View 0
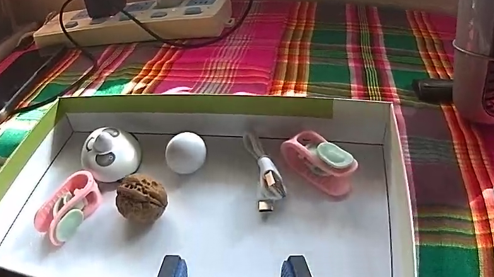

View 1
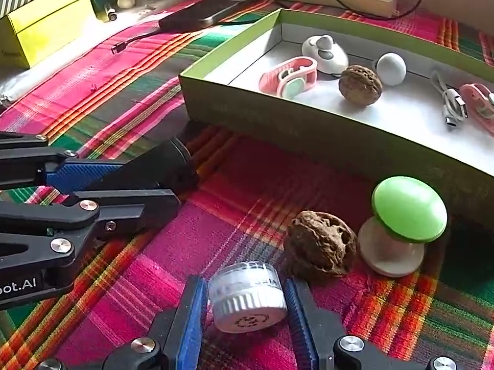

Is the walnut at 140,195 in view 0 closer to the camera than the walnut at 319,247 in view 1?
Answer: nope
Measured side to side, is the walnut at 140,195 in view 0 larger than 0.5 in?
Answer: yep
